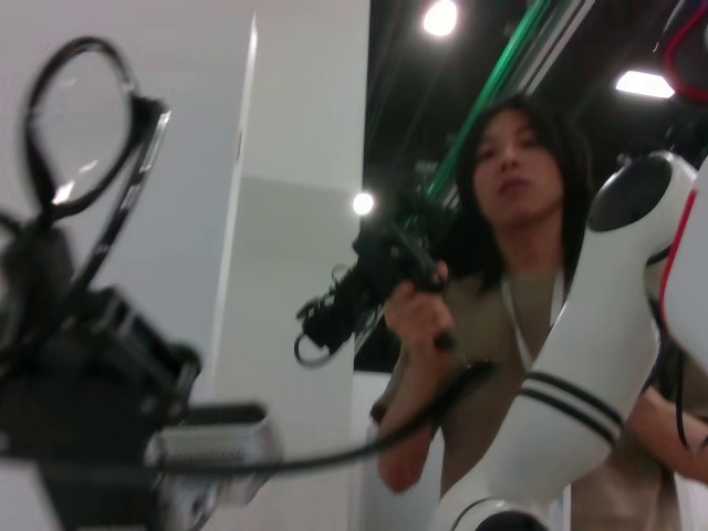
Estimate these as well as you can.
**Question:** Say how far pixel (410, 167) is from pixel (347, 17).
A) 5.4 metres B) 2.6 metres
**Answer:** B

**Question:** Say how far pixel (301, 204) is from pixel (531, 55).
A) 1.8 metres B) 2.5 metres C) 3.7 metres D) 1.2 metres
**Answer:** D

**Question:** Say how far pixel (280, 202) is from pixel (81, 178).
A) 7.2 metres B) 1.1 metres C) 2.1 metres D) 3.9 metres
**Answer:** B

